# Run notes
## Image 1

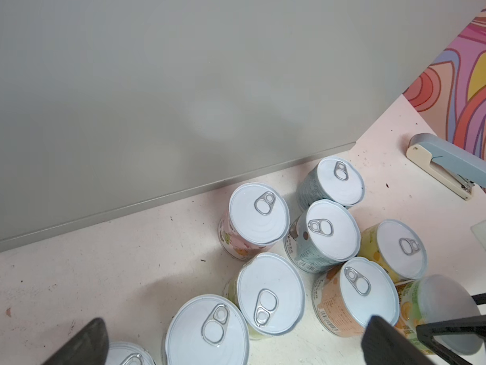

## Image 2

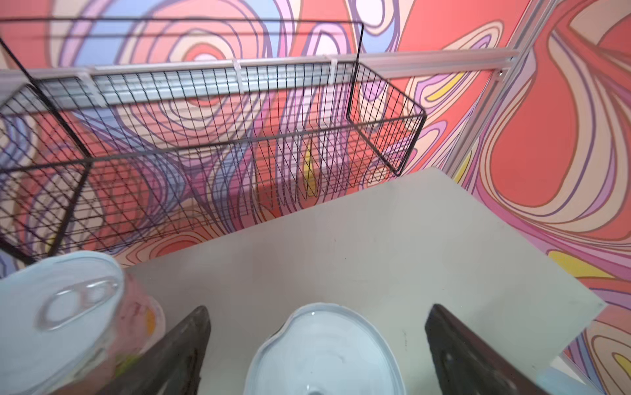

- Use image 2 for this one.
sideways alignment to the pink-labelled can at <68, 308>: left: 13.4 cm
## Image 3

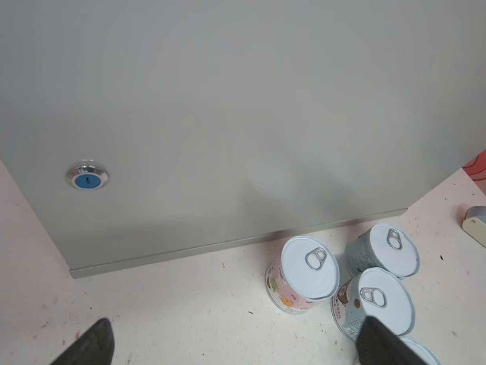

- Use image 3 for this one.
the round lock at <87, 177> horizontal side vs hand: left
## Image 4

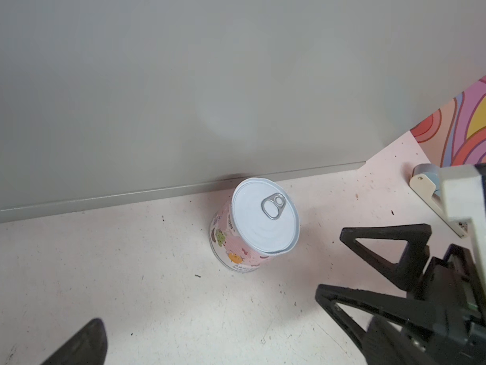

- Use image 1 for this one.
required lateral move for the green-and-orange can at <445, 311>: right
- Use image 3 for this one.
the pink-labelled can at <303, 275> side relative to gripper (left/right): right
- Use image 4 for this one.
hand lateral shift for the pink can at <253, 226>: right: 2.0 cm
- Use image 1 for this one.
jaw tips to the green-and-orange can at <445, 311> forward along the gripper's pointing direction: 13.4 cm
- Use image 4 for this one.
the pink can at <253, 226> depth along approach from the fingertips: 14.1 cm
